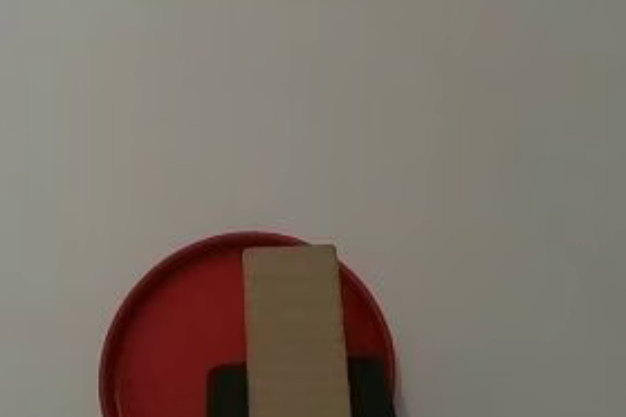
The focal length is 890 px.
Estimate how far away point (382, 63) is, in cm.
23.4
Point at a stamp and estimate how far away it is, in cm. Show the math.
Location: (292, 377)
Endpoints: (247, 386), (348, 380)
Span in the image = sqrt((348 - 247)**2 + (386 - 380)**2) = 101 px
True span ~ 1.8 cm
Depth = focal length * true span / span in the image = 890 * 1.8 / 101 = 15.9 cm
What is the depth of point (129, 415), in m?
0.190
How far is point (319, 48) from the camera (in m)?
0.237
